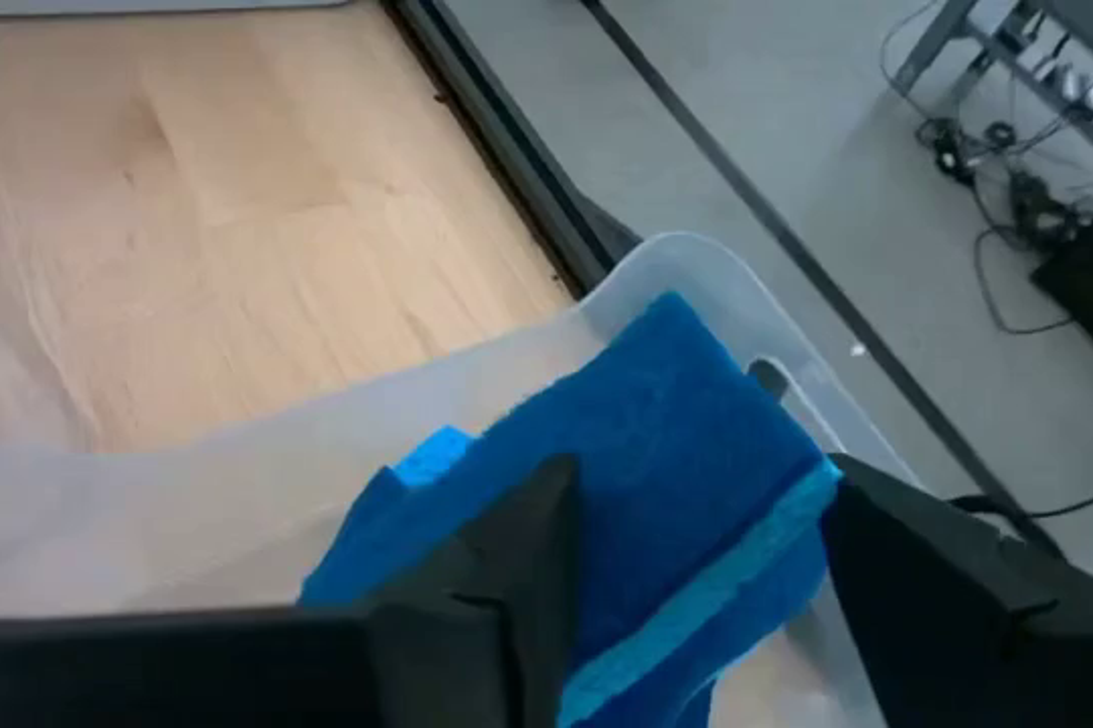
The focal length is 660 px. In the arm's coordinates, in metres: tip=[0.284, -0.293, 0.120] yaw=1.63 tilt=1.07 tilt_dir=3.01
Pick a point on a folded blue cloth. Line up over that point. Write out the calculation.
Folded blue cloth: at (644, 456)
Where the gripper would land: (710, 479)
Error right in the picture ≈ -0.015 m
Error up in the picture ≈ -0.004 m
Picture right, in the arm's axes = (cos(yaw), sin(yaw)) = (cos(1.63), sin(1.63)) = (-0.059, 0.998)
Picture up, in the arm's axes = (-sin(yaw), cos(yaw)) = (-0.998, -0.059)
Move = error right × picture right + error up × picture up = -0.015 × (-0.059, 0.998) + (-0.004) × (-0.998, -0.059) = (0.005, -0.015) m
Target = tip + move = (0.284, -0.293) + (0.005, -0.015) = (0.289, -0.308) m
Distance to move = √(0.005² + (-0.015)²) = 0.016 m
Lined up already (within 0.02 m)? 0.016 < 0.02, so yes
